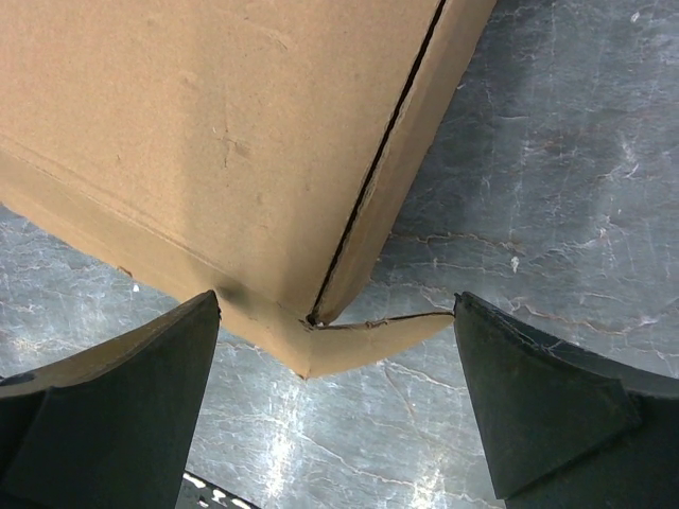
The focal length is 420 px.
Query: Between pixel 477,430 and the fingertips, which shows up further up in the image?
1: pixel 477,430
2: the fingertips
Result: 2
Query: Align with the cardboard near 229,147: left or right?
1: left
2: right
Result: 1
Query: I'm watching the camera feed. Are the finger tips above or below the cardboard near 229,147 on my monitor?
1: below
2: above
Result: 1
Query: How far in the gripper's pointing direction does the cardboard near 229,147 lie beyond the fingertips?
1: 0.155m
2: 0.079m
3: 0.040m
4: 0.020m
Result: 4
